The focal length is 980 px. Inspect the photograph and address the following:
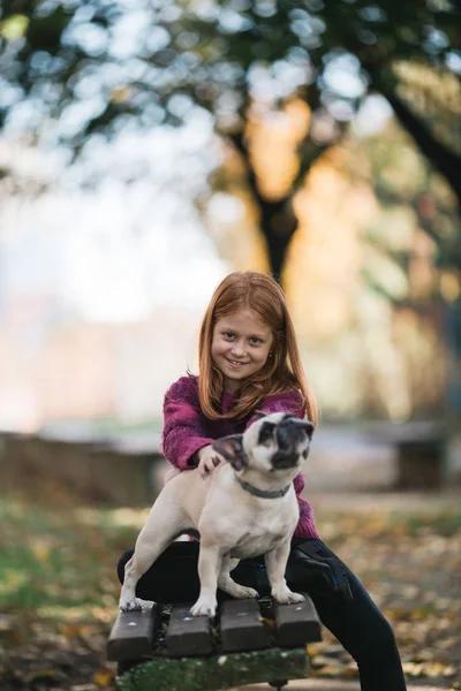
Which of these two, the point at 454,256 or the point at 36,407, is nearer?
the point at 454,256

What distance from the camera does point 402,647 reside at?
501 cm

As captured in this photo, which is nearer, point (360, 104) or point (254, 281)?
point (254, 281)

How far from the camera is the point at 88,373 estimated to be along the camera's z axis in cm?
2759

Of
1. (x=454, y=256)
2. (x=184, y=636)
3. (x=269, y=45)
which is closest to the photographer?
(x=184, y=636)

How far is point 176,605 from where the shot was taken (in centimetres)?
296

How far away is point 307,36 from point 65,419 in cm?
2117

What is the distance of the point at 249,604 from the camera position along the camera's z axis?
281 centimetres

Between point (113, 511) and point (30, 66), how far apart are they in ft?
15.4

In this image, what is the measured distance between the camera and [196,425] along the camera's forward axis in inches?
122

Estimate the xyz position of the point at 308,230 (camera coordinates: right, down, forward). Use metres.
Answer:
(1.60, -2.36, 20.09)

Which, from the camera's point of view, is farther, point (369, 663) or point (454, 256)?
point (454, 256)

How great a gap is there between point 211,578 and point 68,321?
87.7 feet

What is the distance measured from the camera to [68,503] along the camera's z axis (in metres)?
11.1

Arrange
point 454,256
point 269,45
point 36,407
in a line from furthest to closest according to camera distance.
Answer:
point 36,407, point 454,256, point 269,45

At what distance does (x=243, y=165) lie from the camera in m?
13.4

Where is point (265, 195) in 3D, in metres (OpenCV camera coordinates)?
(0.48, -2.05, 13.30)

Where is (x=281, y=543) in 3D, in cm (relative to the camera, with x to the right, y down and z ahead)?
(15, 56, 278)

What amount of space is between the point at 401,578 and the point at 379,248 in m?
14.3

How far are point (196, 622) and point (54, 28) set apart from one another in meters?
5.28

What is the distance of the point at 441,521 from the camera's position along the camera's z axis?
28.8ft

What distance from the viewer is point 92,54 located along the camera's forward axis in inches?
354

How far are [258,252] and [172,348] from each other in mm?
10137
